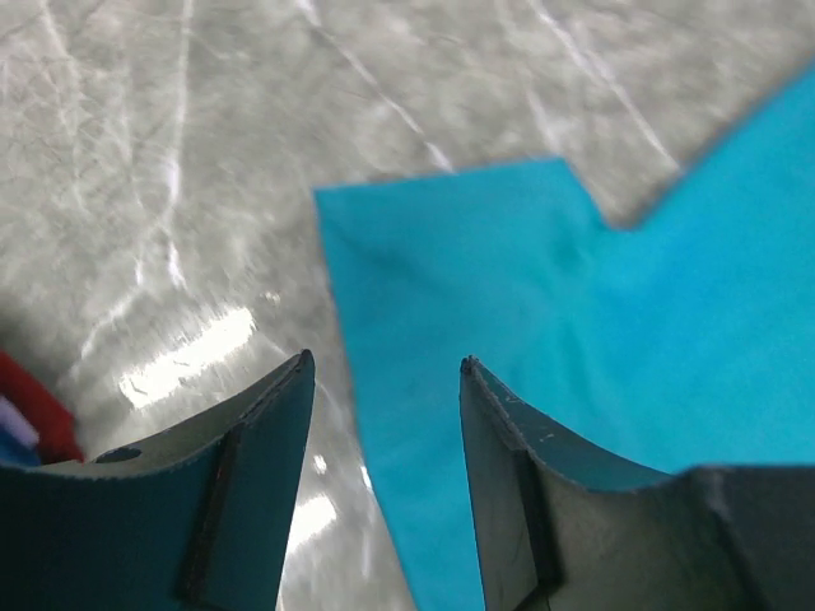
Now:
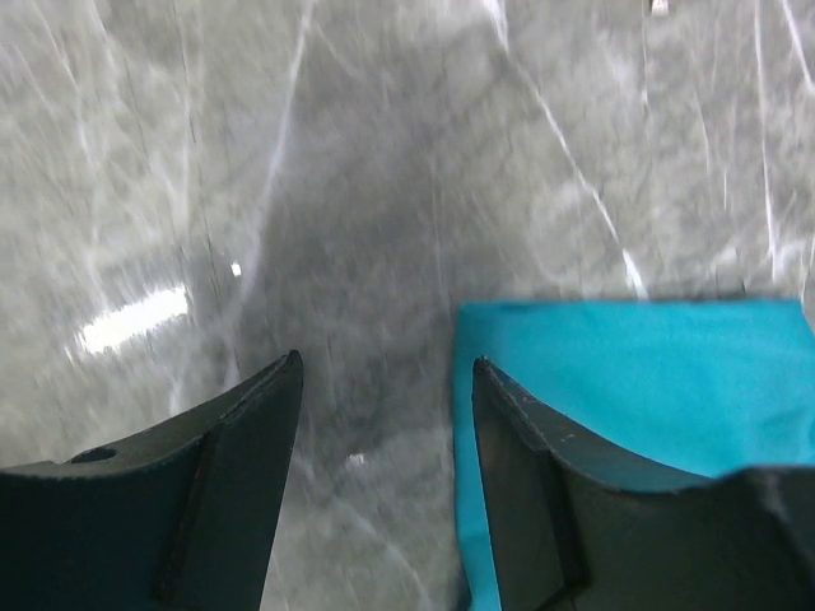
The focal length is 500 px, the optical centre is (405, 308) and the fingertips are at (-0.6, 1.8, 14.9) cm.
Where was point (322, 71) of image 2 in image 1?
[201, 58]
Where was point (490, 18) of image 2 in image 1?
[303, 10]
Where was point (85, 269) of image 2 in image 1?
[73, 195]
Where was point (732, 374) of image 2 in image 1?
[527, 217]
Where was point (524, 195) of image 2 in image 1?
[348, 116]
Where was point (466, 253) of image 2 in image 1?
[315, 159]
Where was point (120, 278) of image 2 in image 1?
[95, 197]
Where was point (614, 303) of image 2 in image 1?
[429, 179]
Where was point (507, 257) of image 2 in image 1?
[344, 158]
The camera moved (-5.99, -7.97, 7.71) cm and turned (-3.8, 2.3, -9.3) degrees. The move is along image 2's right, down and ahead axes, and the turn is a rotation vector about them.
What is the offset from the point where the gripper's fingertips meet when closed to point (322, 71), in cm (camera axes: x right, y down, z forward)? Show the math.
Same point in image 1: (201, 58)
Lens distortion: small
With the camera's turn undone = (201, 58) rotated by (3.8, -2.3, 9.3) degrees = (217, -23)
Disparity in x = 217 - 322 = -105 px
Pixels from centre = 217 - 405 = -188 px
Depth = (focal length * move right - pixels from centre * move ahead) / disparity = (500 * (-5.99) - (-188) * 7.71) / (-105) = (-2995 - (-1449.48)) / (-105) = -1545.52 / (-105) = 14.7 cm
Right of the camera = (x - centre x) * depth / focal length = (322 - 405) * 14.7 / 500 = -2.4 cm
Down from the camera = (y - centre y) * depth / focal length = (71 - 308) * 14.7 / 500 = -7.0 cm
From the fingertips = (right, down, depth) - fingertips = (-2.4, -7.0, 14.7) - (-0.6, 1.8, 14.9) = (-1.8, -8.8, -0.2) cm
Between the fingers? no
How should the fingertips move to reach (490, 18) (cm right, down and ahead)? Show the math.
Same point in image 1: (303, 10)
Lens distortion: small
With the camera's turn undone = (303, 10) rotated by (3.8, -2.3, 9.3) degrees = (332, -54)
Disparity in x = 332 - 490 = -158 px
Pixels from centre = 332 - 405 = -73 px
Depth = (focal length * move right - pixels from centre * move ahead) / disparity = (500 * (-5.99) - (-73) * 7.71) / (-158) = (-2995 - (-562.83)) / (-158) = -2432.17 / (-158) = 15.4 cm
Right of the camera = (x - centre x) * depth / focal length = (490 - 405) * 15.4 / 500 = 2.6 cm
Down from the camera = (y - centre y) * depth / focal length = (18 - 308) * 15.4 / 500 = -8.9 cm
From the fingertips = (right, down, depth) - fingertips = (2.6, -8.9, 15.4) - (-0.6, 1.8, 14.9) = (3.2, -10.7, 0.5) cm
Between the fingers? no
